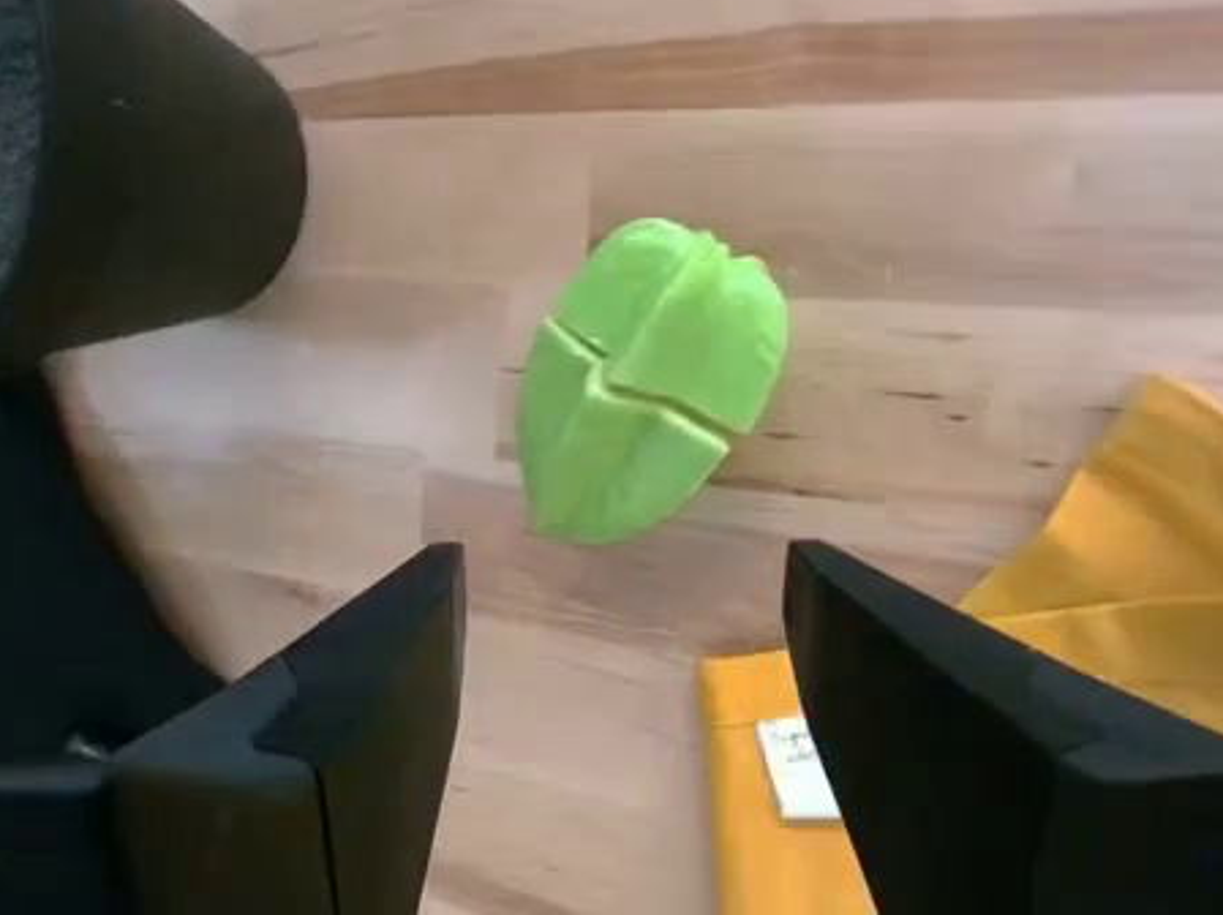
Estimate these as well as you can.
Check this for me: is the lime-green ridged fruit located at [655, 360] narrower than 2.5cm?
1) No
2) Yes
Answer:
1
To get to the black pot located at [170, 183], must the lime-green ridged fruit located at [655, 360] move right or left in the picture?
1) left
2) right
Answer:
1
Moving the lime-green ridged fruit located at [655, 360] toward the black pot located at [170, 183]: up or down, as seen in the picture?
1) up
2) down
Answer:
1
